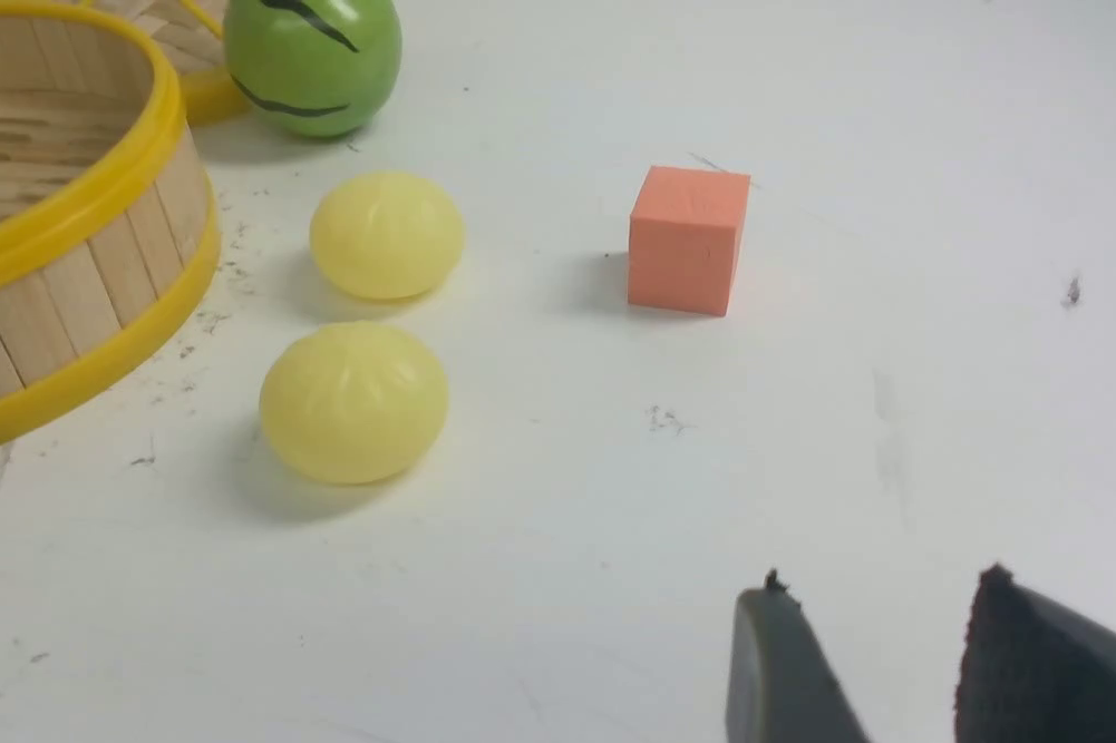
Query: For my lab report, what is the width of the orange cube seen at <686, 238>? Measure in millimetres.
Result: About 36 mm.
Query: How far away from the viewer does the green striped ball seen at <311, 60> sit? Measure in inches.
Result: About 15.9 in.
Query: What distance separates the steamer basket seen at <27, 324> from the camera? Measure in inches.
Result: About 12.2 in.
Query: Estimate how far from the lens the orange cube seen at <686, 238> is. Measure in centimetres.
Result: About 33.0 cm.
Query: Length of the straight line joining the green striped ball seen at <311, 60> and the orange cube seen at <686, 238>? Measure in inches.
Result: About 6.9 in.
